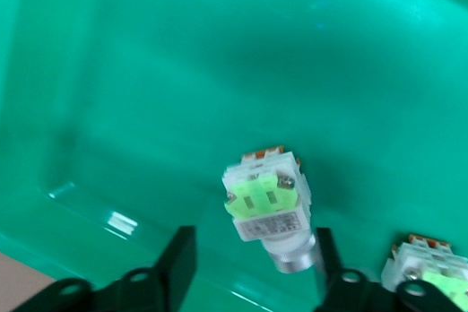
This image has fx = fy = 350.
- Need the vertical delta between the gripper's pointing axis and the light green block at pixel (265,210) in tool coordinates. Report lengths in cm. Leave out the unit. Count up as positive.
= +1.4
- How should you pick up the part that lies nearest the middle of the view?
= I should close my fingers gently on the sides of its white plastic body and avoid pulling on the metal terminals.
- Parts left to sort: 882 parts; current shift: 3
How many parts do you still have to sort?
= I still have 882 parts to sort.
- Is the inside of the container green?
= Yes, the inside of the container is green.
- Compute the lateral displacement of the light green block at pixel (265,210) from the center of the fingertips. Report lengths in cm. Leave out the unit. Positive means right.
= +0.5
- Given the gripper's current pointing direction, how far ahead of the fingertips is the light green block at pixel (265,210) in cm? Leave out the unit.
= 0.8
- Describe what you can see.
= I'm looking down into a smooth, shiny container with two small components in it, one between my fingers and another partly cut off at the lower right. My black gripper fingers show along the bottom edge, and a bit of a brownish surface is visible at the lower left.
